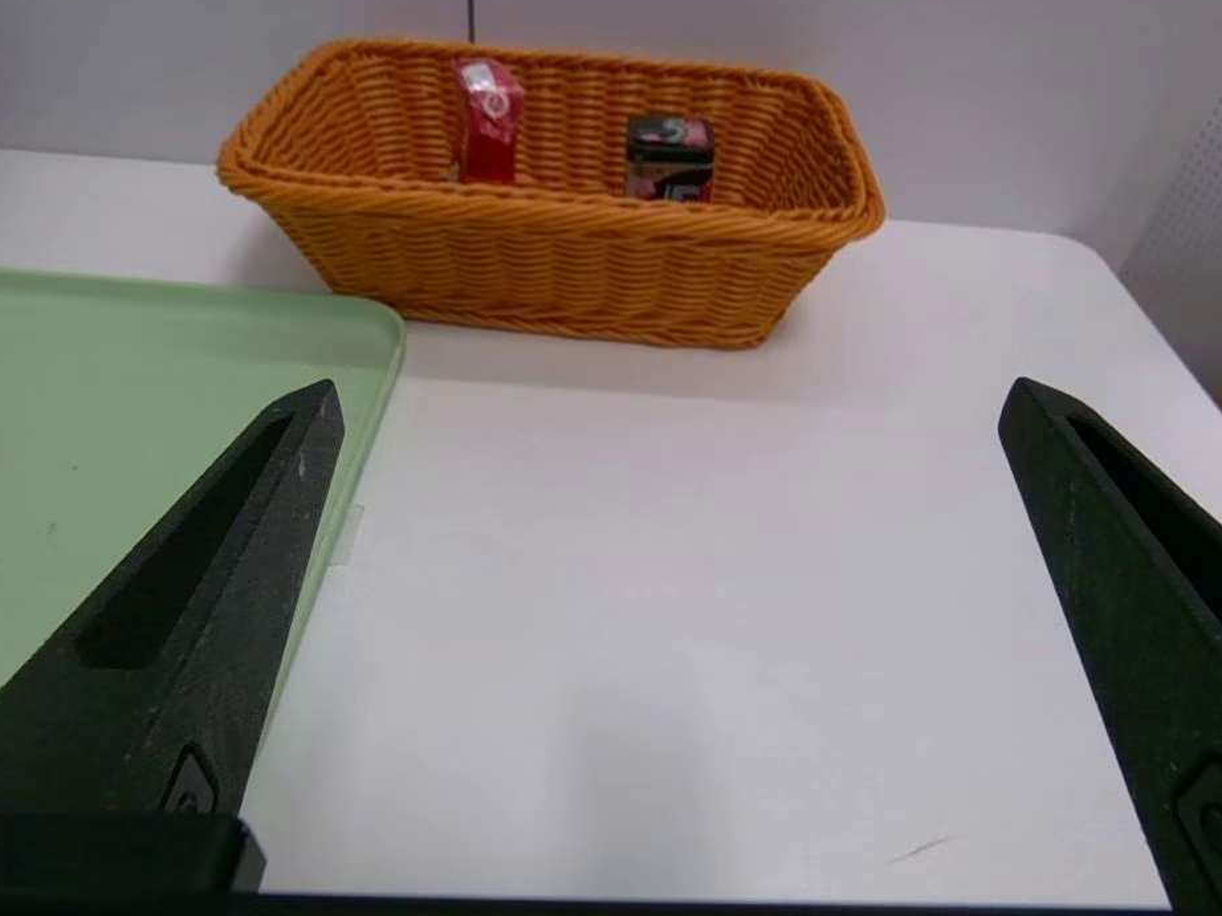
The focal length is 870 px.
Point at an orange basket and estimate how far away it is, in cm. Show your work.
Pixel: (561, 257)
Endpoints: (219, 162), (879, 223)
Size in pixels = sqrt((879 - 219)^2 + (223 - 162)^2) = 663 px
Real size: about 28.1 cm
Depth = focal length * real size / size in pixels = 870 * 28.1 / 663 = 36.9 cm
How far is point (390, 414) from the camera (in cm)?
38.7
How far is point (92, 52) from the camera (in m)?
0.513
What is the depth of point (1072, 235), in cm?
57.3
